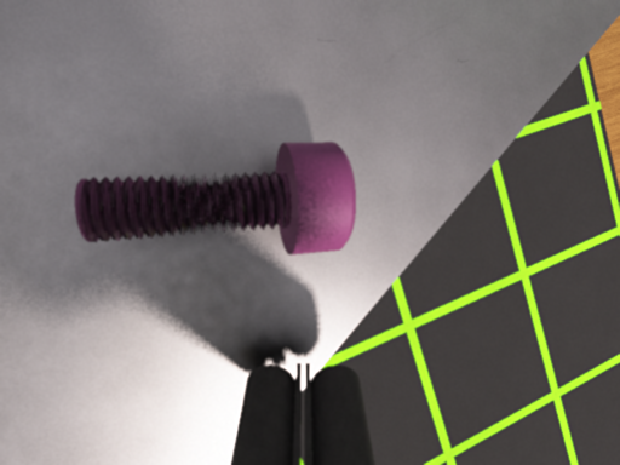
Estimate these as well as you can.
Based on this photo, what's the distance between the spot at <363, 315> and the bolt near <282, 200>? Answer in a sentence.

The distance separating the spot at <363, 315> and the bolt near <282, 200> is roughly 0.054 m.

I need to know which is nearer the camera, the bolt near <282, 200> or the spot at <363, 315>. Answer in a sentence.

Of the two, the bolt near <282, 200> and the spot at <363, 315>, the one nearest the camera is the bolt near <282, 200>.

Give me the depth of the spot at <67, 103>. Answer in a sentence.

The camera is separated from the spot at <67, 103> by 0.102 m.

